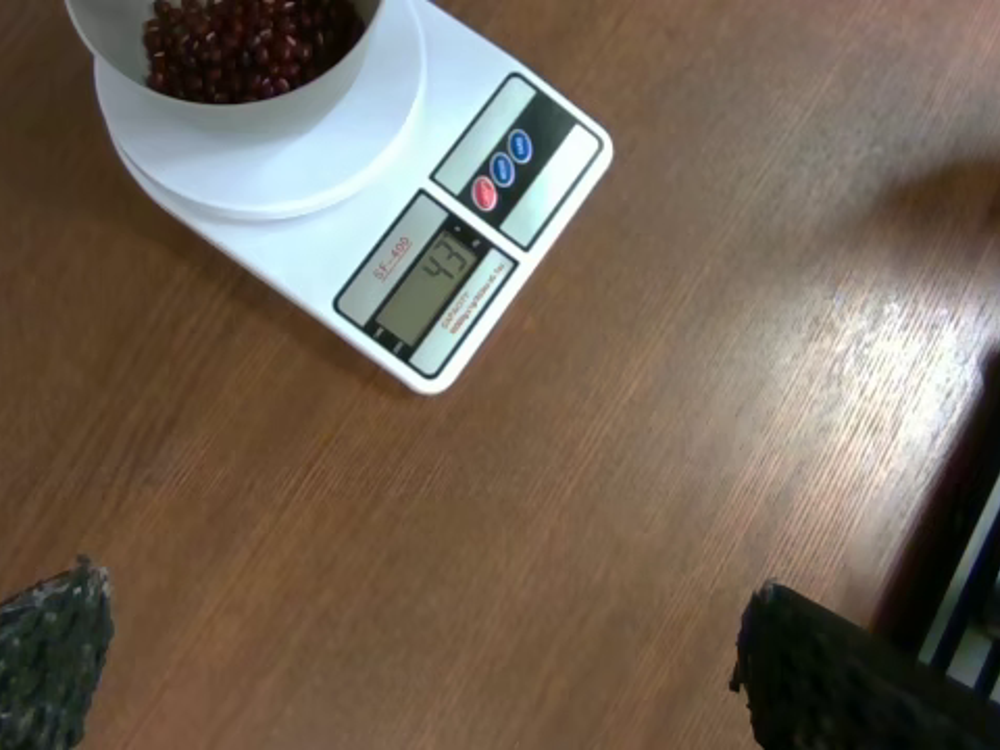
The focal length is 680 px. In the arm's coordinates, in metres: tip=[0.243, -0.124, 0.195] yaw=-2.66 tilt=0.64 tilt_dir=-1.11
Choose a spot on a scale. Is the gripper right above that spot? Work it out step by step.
Scale: at (390, 209)
Going straight down, the gripper lands at: (427, 541)
Offset right in the image: about -0.017 m
Offset up in the image: about 0.144 m
Image right, in the arm's axes = (cos(yaw), sin(yaw)) = (cos(-2.66), sin(-2.66)) = (-0.886, -0.463)
Image up, in the arm's axes = (-sin(yaw), cos(yaw)) = (0.463, -0.886)
Move = offset right * image right + offset up * image up = -0.017 * (-0.886, -0.463) + 0.144 * (0.463, -0.886) = (0.082, -0.120) m
Goal = tip + move = (0.243, -0.124) + (0.082, -0.120) = (0.325, -0.244) m
Distance to move = sqrt(0.082^2 + (-0.120)^2) = 0.145 m
Lined up (within 0.02 m)? 0.145 >= 0.02, so no
